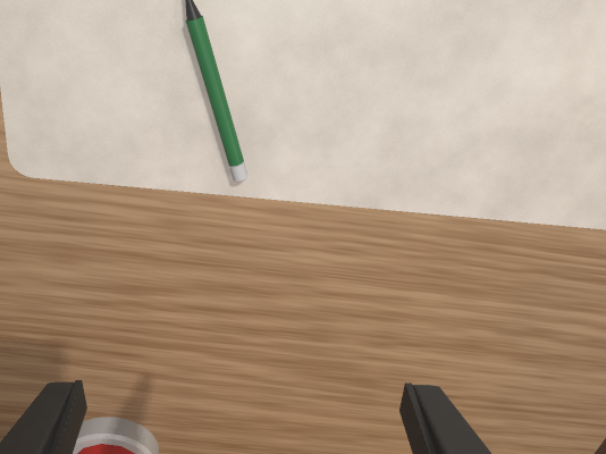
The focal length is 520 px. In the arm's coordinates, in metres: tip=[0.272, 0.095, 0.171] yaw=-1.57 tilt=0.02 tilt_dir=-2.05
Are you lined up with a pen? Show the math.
Pen: at (215, 89)
Going straight down, the gripper lands at: (238, 80)
Gap right in the image ≈ -0.015 m
Gap up in the image ≈ -0.002 m
Image right, in the arm's axes = (cos(yaw), sin(yaw)) = (cos(-1.57), sin(-1.57)) = (0.001, -1.000)
Image up, in the arm's axes = (-sin(yaw), cos(yaw)) = (1.000, 0.001)
Move = gap right * image right + gap up * image up = -0.015 * (0.001, -1.000) + (-0.002) * (1.000, 0.001) = (-0.002, 0.015) m
Target = tip + move = (0.272, 0.095) + (-0.002, 0.015) = (0.270, 0.110) m
Length of the move = sqrt((-0.002)^2 + 0.015^2) = 0.015 m
Lined up (within 0.02 m)? 0.015 < 0.02, so yes
